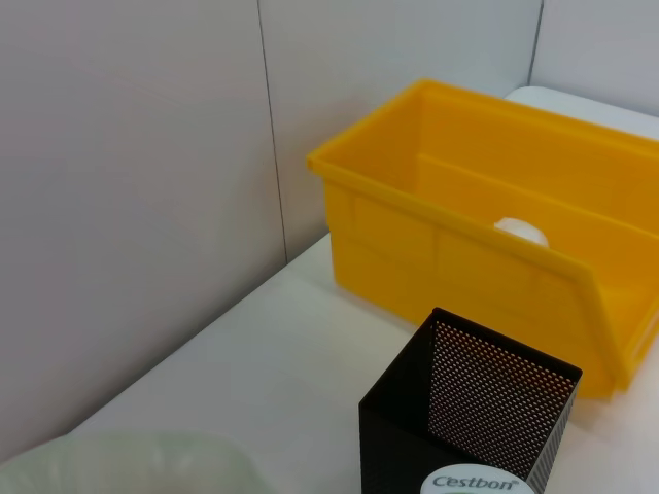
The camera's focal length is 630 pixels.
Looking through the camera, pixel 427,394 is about 33.6 cm away.
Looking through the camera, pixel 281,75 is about 42.4 cm away.
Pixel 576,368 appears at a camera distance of 27.0 cm.
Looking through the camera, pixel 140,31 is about 33.3 cm away.
